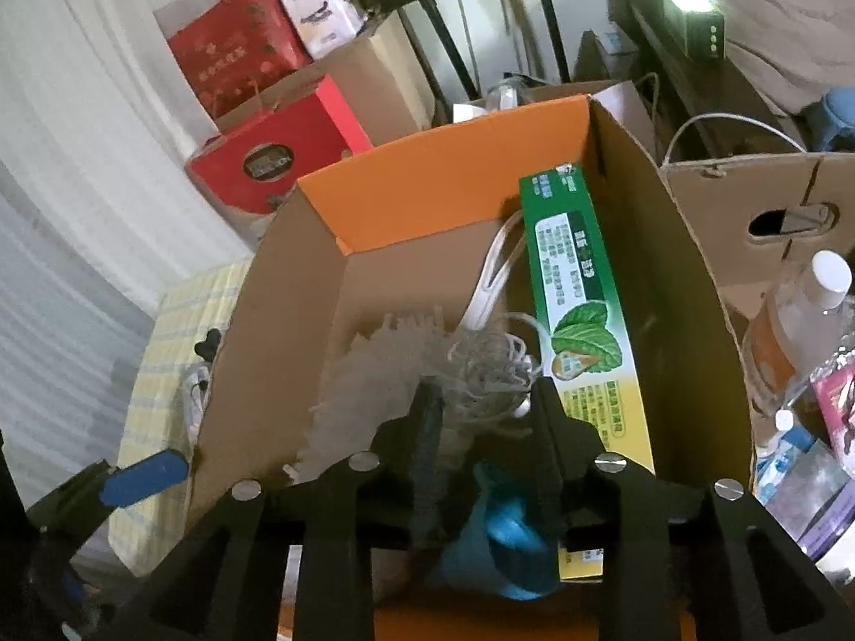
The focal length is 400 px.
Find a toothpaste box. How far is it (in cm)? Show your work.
Location: (586, 348)
Endpoints: (548, 331), (622, 314)
Size in the image = sqrt((622 - 548)**2 + (331 - 314)**2) = 76 px
Real size ~ 3.6 cm
Depth = focal length * real size / size in the image = 400 * 3.6 / 76 = 18.9 cm
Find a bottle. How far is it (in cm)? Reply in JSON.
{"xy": [797, 328], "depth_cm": 18.0}
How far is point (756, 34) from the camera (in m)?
0.474
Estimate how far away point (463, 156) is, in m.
0.274
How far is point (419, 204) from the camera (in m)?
0.309
